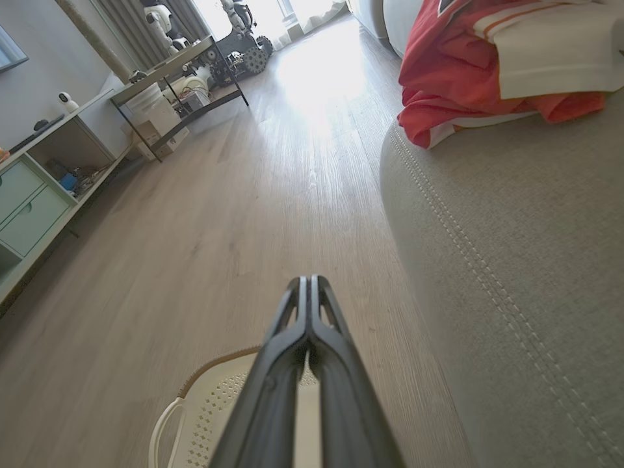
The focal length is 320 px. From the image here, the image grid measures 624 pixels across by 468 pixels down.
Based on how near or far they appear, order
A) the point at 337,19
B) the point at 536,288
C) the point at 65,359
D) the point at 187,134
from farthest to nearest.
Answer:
1. the point at 337,19
2. the point at 187,134
3. the point at 65,359
4. the point at 536,288

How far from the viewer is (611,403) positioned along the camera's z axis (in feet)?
0.49

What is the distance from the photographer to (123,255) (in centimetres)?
141.3

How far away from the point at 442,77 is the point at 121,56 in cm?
392.0

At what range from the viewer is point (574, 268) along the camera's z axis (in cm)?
18.7

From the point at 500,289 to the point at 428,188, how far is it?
12.4cm

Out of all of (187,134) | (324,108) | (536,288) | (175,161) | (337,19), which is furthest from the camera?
(337,19)

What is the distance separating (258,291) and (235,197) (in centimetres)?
59.2

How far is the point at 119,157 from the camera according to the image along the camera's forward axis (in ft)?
7.05

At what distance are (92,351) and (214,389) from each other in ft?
2.36

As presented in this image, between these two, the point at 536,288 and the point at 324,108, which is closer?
the point at 536,288

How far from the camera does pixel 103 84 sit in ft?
8.98

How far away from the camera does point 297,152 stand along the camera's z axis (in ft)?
4.50

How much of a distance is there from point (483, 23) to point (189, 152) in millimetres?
2182

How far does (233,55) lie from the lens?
323.7 cm

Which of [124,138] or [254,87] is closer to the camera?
[124,138]

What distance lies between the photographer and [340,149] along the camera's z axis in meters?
1.22

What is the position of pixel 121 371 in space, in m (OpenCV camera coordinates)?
(-0.515, 0.372, 0.858)

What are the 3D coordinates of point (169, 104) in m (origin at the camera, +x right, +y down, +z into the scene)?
(-1.072, -0.977, 2.415)

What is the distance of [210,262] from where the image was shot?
3.430ft

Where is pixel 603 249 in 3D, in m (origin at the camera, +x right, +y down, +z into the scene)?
(0.164, 0.009, 0.182)

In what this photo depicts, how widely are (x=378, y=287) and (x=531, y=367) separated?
50.1 centimetres

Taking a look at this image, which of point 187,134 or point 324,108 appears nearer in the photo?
point 324,108
